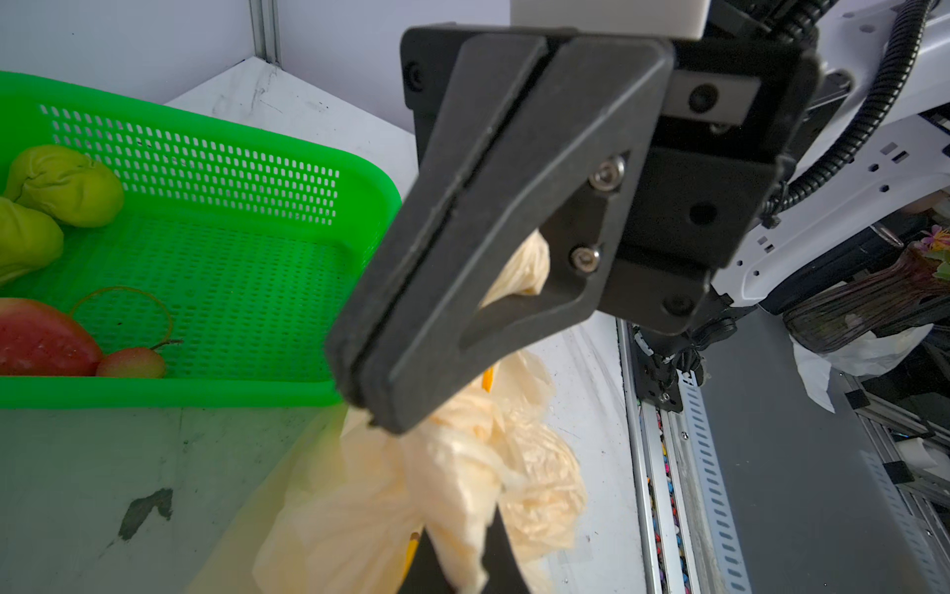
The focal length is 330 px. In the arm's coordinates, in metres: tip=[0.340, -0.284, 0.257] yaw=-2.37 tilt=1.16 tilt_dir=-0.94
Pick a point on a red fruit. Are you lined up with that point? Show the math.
Red fruit: pixel (136, 362)
Where the gripper would land if lowered vertically: (373, 549)
Error right in the picture: about -0.199 m
Error up in the picture: about 0.104 m
Picture right, in the arm's axes = (cos(yaw), sin(yaw)) = (cos(-2.37), sin(-2.37)) = (-0.717, -0.697)
Picture up, in the arm's axes = (-sin(yaw), cos(yaw)) = (0.697, -0.717)
Move = error right * picture right + error up * picture up = -0.199 * (-0.717, -0.697) + 0.104 * (0.697, -0.717) = (0.215, 0.064) m
Goal = tip + move = (0.340, -0.284) + (0.215, 0.064) = (0.555, -0.220) m
Length of the move = sqrt(0.215^2 + 0.064^2) = 0.224 m
Lined up (within 0.02 m)? 0.224 >= 0.02, so no
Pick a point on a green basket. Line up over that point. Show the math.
Green basket: pixel (245, 231)
Where the gripper would land if lowered vertically: (373, 549)
Error right in the picture: about -0.190 m
Error up in the picture: about 0.275 m
Picture right, in the arm's axes = (cos(yaw), sin(yaw)) = (cos(-2.37), sin(-2.37)) = (-0.717, -0.697)
Picture up, in the arm's axes = (-sin(yaw), cos(yaw)) = (0.697, -0.717)
Move = error right * picture right + error up * picture up = -0.190 * (-0.717, -0.697) + 0.275 * (0.697, -0.717) = (0.328, -0.065) m
Goal = tip + move = (0.340, -0.284) + (0.328, -0.065) = (0.668, -0.349) m
Length of the move = sqrt(0.328^2 + (-0.065)^2) = 0.334 m
Lined up before moving (within 0.02 m)? 0.334 >= 0.02, so no
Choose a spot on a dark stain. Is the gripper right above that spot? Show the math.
Dark stain: pixel (160, 500)
Where the gripper would land if lowered vertically: (373, 549)
Error right in the picture: about -0.159 m
Error up in the picture: about 0.026 m
Picture right, in the arm's axes = (cos(yaw), sin(yaw)) = (cos(-2.37), sin(-2.37)) = (-0.717, -0.697)
Picture up, in the arm's axes = (-sin(yaw), cos(yaw)) = (0.697, -0.717)
Move = error right * picture right + error up * picture up = -0.159 * (-0.717, -0.697) + 0.026 * (0.697, -0.717) = (0.132, 0.092) m
Goal = tip + move = (0.340, -0.284) + (0.132, 0.092) = (0.472, -0.192) m
Length of the move = sqrt(0.132^2 + 0.092^2) = 0.161 m
Lined up (within 0.02 m)? 0.161 >= 0.02, so no
